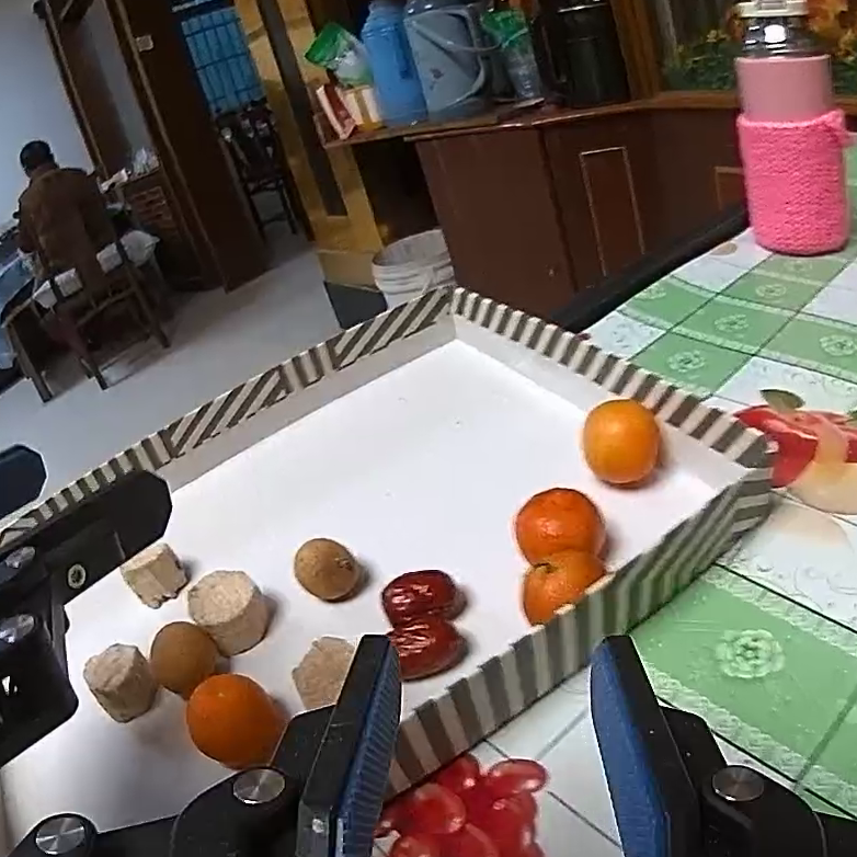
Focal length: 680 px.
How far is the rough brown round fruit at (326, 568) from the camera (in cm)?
26.6
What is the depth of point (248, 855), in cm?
6.6
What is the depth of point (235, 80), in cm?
370.6
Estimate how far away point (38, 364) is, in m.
3.081
